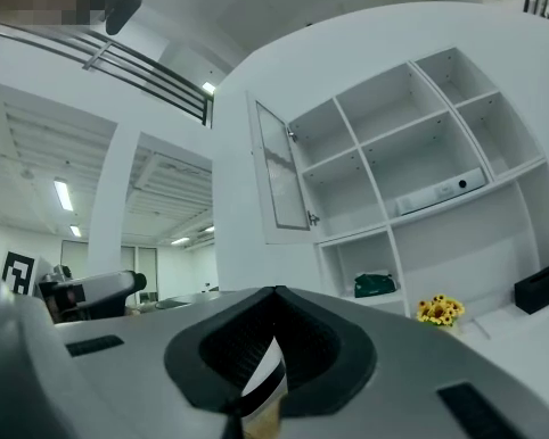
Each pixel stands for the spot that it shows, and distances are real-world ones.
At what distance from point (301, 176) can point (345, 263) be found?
0.486 m

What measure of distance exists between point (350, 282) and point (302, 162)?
658 millimetres

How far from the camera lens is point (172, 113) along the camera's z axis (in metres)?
1.388

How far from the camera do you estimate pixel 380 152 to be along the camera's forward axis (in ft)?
2.149

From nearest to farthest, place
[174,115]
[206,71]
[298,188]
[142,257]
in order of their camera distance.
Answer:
[298,188] → [174,115] → [206,71] → [142,257]

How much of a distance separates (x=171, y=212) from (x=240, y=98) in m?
2.805

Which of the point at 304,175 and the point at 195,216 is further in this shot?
the point at 195,216

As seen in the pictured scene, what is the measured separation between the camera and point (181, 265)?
597.4 centimetres

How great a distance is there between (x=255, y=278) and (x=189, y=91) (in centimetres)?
247.4

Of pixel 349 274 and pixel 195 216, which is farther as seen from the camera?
pixel 195 216

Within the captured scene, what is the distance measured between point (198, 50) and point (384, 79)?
11.267 feet

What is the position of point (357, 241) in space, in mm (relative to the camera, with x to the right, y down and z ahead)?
(407, 115, 807)

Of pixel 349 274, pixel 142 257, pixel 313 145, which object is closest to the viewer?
pixel 349 274

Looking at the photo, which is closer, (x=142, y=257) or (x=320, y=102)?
(x=320, y=102)

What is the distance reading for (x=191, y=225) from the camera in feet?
13.501

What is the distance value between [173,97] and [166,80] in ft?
0.889

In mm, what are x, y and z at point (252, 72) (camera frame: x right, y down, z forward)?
(-257, -1682, 1556)

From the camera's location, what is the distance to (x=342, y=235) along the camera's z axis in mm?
614

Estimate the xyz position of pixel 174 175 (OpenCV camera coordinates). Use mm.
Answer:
(-1403, -595, 2164)

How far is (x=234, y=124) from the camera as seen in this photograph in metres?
1.572

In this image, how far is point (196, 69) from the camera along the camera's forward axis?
311.7 cm

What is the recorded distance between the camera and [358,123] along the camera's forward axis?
84.1 cm

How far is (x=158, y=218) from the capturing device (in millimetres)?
3579
